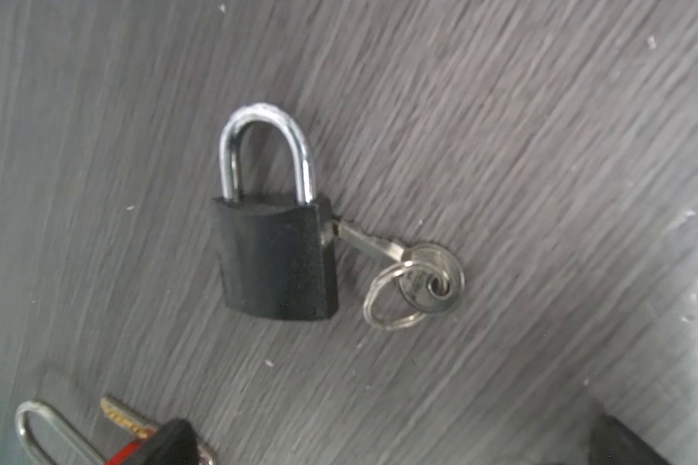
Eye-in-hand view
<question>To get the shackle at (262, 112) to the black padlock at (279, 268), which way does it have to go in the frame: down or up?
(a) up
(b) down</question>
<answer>(b)</answer>
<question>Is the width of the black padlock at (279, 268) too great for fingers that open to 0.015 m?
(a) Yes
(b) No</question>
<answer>(a)</answer>
